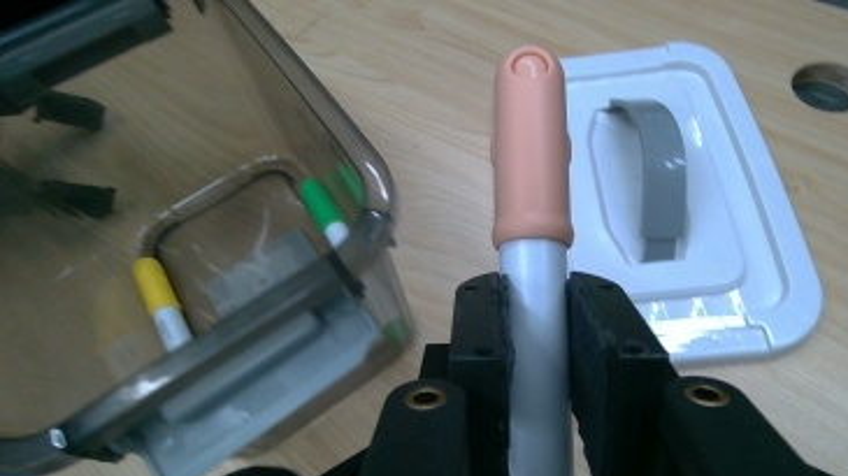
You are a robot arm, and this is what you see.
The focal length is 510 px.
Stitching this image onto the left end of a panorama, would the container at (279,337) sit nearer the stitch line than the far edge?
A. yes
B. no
B
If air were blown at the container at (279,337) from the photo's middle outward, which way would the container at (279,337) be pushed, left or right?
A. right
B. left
B
